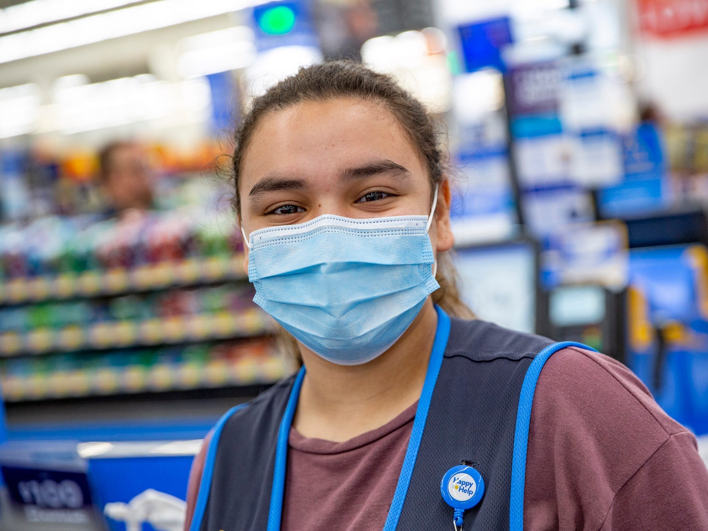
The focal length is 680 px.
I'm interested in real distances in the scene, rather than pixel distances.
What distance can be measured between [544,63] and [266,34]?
2607 mm

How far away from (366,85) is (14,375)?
5.42 metres

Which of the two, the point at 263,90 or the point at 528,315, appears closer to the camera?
the point at 263,90

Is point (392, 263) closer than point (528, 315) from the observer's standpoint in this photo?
Yes

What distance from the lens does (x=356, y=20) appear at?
18.1ft

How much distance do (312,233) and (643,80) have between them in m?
10.6

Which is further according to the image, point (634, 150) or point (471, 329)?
point (634, 150)

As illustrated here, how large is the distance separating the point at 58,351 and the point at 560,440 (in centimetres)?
540

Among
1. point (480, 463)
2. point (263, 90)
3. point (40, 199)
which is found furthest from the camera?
point (40, 199)

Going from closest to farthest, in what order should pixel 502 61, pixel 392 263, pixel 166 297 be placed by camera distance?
1. pixel 392 263
2. pixel 502 61
3. pixel 166 297

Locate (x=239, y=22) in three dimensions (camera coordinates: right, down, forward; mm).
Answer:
(-1965, -4165, 11648)

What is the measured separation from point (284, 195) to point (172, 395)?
13.5 feet

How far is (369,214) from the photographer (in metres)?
1.27

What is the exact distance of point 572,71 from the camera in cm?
389

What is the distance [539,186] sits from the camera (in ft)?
12.9

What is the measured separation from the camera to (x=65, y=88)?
14.8 meters

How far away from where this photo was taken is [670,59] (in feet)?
29.9

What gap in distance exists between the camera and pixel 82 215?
678 cm

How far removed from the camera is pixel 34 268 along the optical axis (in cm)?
534

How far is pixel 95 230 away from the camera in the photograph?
5.17 m

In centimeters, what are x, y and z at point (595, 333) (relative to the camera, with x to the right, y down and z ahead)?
(94, 26, 266)

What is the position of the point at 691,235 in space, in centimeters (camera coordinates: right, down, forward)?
(174, -15, 350)

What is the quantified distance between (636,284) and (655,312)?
163mm
